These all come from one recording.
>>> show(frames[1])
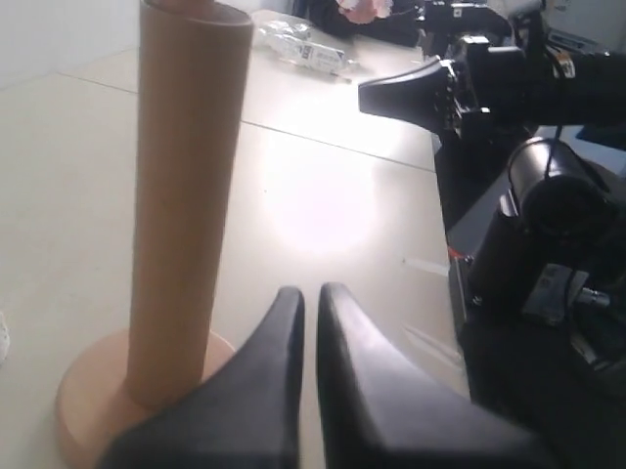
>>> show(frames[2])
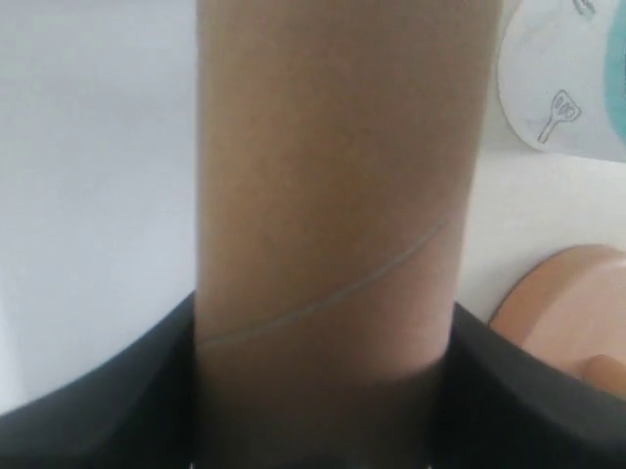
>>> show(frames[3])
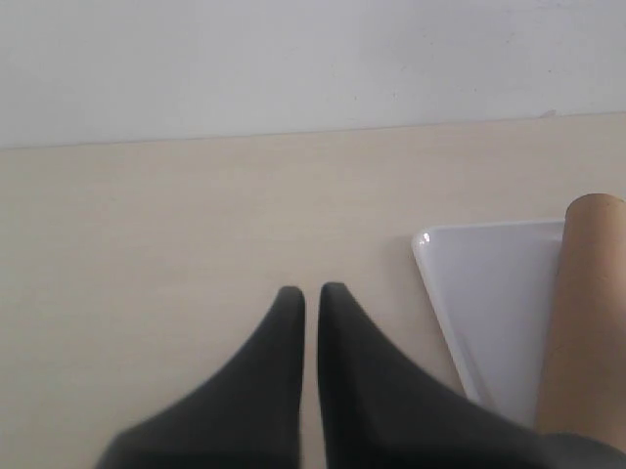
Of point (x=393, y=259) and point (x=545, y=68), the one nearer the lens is point (x=393, y=259).
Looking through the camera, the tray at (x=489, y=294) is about 38.0 cm away.
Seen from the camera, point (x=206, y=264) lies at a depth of 43.1 cm.
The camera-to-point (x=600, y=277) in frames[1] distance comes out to 45.9 cm.
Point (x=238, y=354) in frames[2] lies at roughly 8.4 cm from the camera.
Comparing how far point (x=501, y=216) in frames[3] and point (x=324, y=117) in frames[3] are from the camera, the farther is point (x=324, y=117) in frames[3].
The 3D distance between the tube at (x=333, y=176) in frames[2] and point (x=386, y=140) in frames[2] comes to 1.0 cm.
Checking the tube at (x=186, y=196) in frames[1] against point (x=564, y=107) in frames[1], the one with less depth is the tube at (x=186, y=196) in frames[1].
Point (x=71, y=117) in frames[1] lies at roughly 70.2 cm from the camera.
